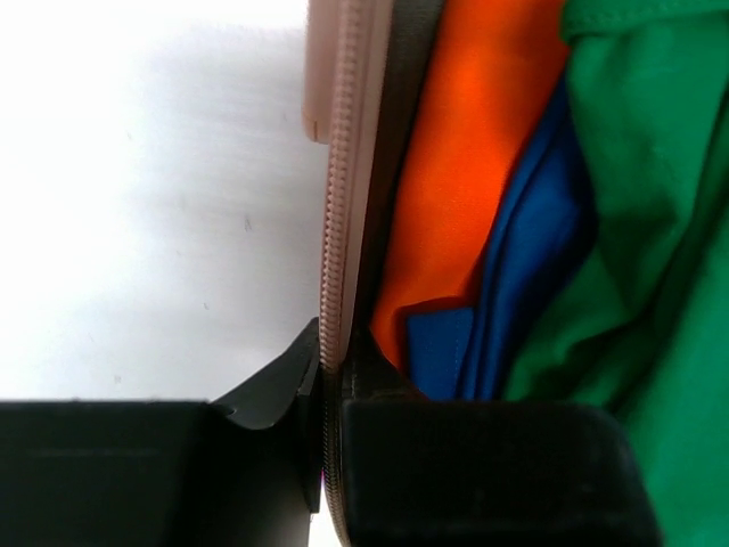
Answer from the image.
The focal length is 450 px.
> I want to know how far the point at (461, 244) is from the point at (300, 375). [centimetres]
Estimated: 6.9 centimetres.
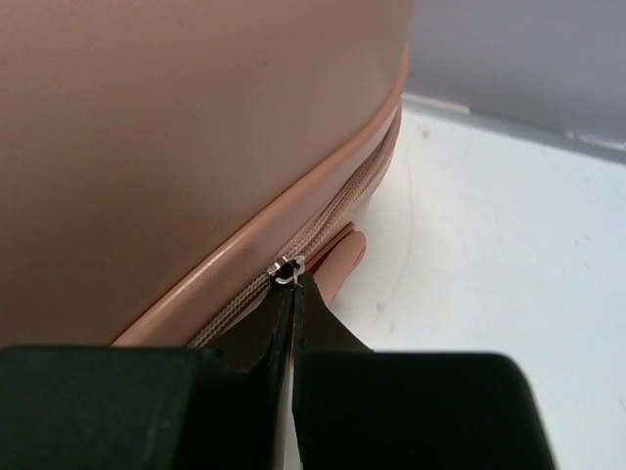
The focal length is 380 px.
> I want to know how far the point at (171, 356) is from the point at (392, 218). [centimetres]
Estimated: 25.1 centimetres.
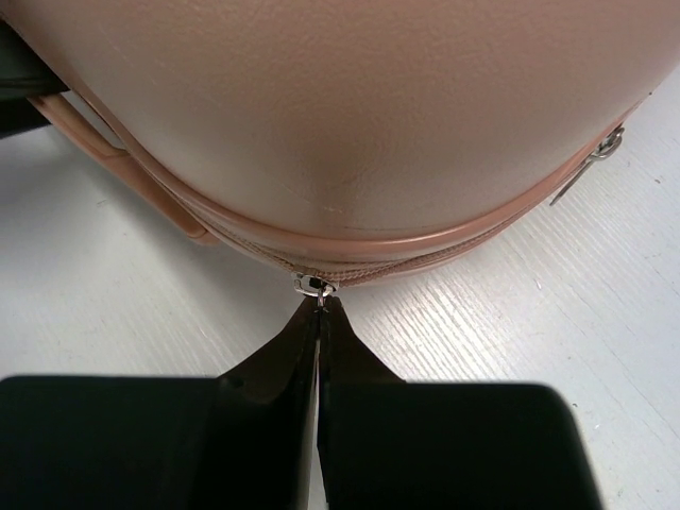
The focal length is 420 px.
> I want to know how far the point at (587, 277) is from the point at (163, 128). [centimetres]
Estimated: 23.9 centimetres.
